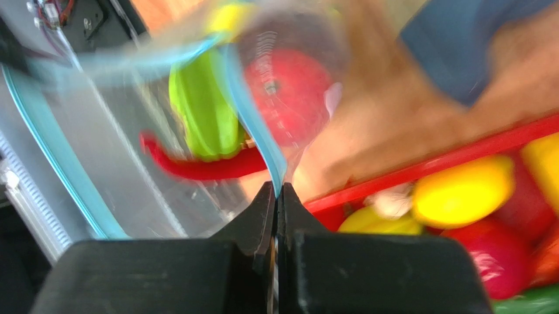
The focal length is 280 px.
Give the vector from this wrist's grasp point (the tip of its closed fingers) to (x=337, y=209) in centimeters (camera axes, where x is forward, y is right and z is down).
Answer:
(22.3, 8.2, 5.4)

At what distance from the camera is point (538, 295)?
10.35 inches

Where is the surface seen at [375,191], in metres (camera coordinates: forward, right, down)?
(0.276, 0.098, 0.035)

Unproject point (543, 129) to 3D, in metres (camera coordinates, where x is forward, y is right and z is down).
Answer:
(0.215, 0.207, -0.020)

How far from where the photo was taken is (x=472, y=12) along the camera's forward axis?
0.677 ft

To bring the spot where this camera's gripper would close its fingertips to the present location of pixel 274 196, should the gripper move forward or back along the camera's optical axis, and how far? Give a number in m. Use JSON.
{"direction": "back", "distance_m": 0.026}

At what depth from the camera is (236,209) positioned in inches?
17.51

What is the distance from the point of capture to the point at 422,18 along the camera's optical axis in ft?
0.755

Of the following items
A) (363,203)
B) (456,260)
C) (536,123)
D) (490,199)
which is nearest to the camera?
(456,260)

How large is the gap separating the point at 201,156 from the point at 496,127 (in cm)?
29.8

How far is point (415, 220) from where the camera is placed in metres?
0.312

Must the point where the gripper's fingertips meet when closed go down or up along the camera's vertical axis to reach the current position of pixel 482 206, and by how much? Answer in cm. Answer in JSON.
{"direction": "down", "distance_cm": 3.0}

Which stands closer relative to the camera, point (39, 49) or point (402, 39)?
point (402, 39)

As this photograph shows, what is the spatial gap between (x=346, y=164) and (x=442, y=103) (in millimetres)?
127

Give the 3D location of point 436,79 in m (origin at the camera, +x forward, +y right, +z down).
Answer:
(0.261, 0.150, -0.072)

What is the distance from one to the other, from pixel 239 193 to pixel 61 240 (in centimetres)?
50.9

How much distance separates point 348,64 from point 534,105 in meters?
0.187

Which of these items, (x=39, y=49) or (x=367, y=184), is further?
(x=39, y=49)

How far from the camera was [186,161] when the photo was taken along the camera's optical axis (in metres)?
0.214

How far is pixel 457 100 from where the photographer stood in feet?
0.893

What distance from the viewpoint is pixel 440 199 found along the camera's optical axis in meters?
0.269

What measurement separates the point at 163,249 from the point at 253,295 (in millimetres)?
31

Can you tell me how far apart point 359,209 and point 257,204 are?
0.901 feet

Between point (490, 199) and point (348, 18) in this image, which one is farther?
point (348, 18)

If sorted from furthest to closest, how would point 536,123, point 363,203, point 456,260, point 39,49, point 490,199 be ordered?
point 39,49 > point 363,203 > point 490,199 > point 536,123 > point 456,260

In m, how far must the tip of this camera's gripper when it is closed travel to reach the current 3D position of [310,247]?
0.116

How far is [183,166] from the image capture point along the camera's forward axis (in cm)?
21.1
